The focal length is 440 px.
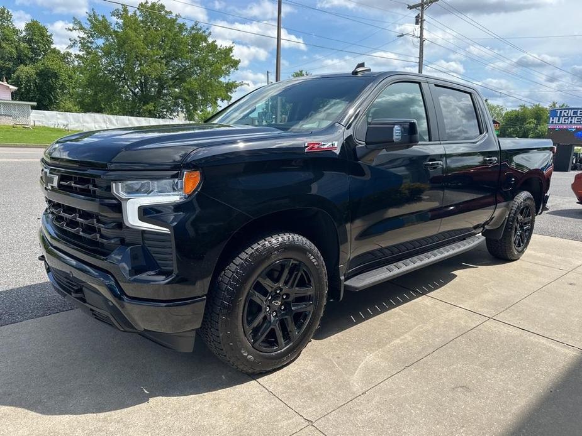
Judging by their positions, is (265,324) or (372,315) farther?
(372,315)

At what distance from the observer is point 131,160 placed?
2311mm

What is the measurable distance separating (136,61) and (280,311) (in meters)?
43.2

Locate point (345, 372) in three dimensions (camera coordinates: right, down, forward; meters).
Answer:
(0.35, 1.00, 2.86)

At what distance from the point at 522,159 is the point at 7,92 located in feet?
184

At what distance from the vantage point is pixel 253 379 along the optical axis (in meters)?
2.80

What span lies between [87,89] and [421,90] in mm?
45644

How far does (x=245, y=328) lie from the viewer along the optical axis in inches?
104

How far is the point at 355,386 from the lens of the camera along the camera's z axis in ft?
8.90

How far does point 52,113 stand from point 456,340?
41232 mm

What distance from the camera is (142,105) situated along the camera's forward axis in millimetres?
43188

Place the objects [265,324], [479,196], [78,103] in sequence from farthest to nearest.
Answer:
[78,103], [479,196], [265,324]

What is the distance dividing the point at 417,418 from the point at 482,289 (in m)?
2.39

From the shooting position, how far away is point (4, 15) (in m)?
67.5

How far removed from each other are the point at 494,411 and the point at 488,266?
3022 mm

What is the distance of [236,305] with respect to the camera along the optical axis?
2525mm

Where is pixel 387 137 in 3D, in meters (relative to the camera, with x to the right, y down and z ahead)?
(0.66, -0.55, 3.05)

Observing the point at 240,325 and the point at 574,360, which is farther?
the point at 574,360

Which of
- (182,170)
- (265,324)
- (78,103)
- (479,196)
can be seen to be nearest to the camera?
(182,170)

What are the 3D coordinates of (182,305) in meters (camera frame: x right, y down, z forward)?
(-0.58, 0.47, 2.37)

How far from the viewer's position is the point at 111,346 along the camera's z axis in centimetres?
313

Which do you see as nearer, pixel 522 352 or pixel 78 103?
pixel 522 352

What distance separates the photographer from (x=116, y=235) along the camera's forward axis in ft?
7.80
